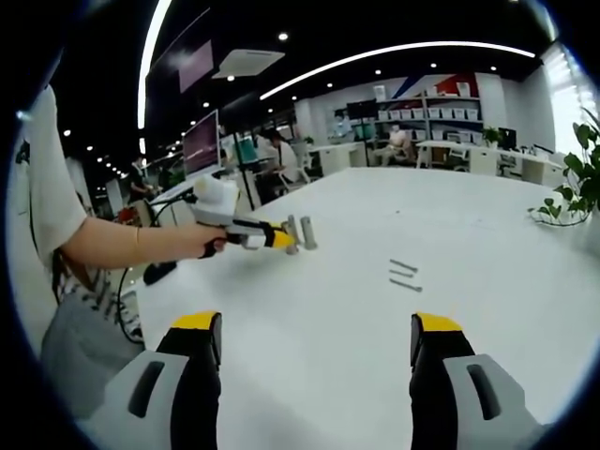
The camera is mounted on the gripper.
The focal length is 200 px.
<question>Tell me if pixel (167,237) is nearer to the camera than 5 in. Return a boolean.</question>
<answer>false</answer>
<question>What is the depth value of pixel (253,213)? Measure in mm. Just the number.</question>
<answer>676</answer>
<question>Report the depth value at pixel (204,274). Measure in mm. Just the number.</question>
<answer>375</answer>
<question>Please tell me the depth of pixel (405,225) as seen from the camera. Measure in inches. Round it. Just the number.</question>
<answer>16</answer>
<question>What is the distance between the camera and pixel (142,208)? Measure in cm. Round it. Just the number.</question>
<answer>255</answer>
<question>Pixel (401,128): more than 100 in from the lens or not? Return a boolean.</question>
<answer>true</answer>
